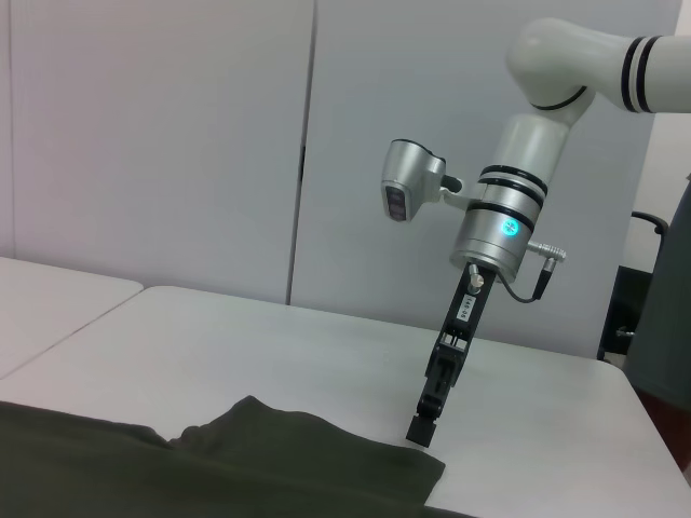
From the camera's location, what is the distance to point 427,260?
0.821 m

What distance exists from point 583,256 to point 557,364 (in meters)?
0.135

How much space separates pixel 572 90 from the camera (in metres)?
0.543

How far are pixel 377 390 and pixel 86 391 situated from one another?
26.6 cm

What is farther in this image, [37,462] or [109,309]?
[109,309]

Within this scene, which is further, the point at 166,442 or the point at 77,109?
the point at 77,109

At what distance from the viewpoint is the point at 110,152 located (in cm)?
84.4

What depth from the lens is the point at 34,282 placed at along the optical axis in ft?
2.718

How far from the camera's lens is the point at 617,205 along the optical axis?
77.7 centimetres

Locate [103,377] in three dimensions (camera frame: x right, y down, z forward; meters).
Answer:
(-0.216, 0.105, 0.610)

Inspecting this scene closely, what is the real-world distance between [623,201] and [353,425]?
43.4cm

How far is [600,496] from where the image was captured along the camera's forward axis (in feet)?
1.691

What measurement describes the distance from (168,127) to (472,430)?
51.5cm

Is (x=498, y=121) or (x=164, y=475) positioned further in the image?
(x=498, y=121)

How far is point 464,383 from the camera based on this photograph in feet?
2.249

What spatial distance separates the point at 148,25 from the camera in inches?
31.26

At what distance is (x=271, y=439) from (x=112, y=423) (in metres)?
0.126

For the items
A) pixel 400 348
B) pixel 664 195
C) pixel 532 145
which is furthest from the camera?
pixel 664 195

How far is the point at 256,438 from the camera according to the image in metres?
0.529

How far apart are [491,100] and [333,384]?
1.232ft

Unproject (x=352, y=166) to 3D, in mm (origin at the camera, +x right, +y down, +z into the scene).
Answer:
(18, -119, 804)

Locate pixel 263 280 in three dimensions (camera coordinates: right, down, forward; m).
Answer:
(-0.097, 0.022, 0.858)

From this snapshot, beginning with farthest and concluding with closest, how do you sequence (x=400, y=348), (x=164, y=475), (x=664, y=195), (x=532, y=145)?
1. (x=664, y=195)
2. (x=400, y=348)
3. (x=532, y=145)
4. (x=164, y=475)
